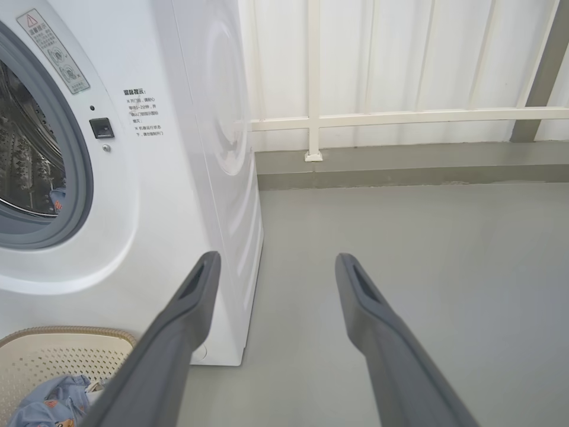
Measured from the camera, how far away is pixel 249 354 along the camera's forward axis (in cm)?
55.4

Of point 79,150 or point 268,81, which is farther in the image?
point 268,81

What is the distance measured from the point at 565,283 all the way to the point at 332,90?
85.8 cm

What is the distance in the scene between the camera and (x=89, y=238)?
0.40 m

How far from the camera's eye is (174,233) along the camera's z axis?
360mm

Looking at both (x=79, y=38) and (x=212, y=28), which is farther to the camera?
(x=212, y=28)

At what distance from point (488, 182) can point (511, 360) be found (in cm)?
74.3

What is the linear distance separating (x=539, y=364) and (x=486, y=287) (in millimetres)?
186

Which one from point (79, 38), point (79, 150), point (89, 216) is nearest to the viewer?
point (79, 38)

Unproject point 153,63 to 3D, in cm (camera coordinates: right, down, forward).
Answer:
(-12.1, -13.9, 25.9)

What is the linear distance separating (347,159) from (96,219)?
95.0 centimetres

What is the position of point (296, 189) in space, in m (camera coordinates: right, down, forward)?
(0.048, -0.090, 1.113)

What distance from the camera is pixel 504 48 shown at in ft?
3.18

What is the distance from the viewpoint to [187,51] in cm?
30.1

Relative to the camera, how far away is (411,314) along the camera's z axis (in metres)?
0.61

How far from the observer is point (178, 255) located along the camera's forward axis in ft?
1.25

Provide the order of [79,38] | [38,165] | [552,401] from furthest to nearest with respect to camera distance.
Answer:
[38,165], [552,401], [79,38]

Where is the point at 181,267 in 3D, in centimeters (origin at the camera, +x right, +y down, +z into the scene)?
(-14.0, 7.5, 39.1)

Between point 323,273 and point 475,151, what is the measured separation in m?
0.87

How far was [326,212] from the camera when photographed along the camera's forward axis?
968 mm

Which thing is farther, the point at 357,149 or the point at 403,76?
the point at 357,149

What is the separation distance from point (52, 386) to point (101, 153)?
0.46 metres

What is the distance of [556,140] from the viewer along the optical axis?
3.956 feet
